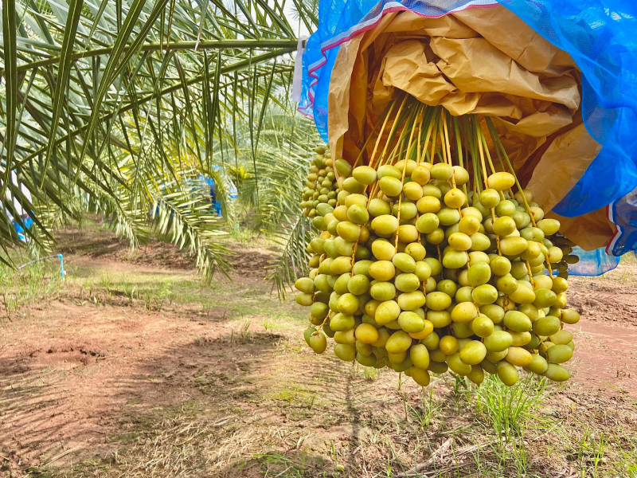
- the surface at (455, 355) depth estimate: 83.8 centimetres.
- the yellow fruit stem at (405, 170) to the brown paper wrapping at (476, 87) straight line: 13.2 centimetres.
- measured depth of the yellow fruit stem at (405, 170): 85.2 centimetres.
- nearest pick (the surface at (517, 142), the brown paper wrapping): The brown paper wrapping.
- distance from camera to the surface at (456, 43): 83.5 centimetres.
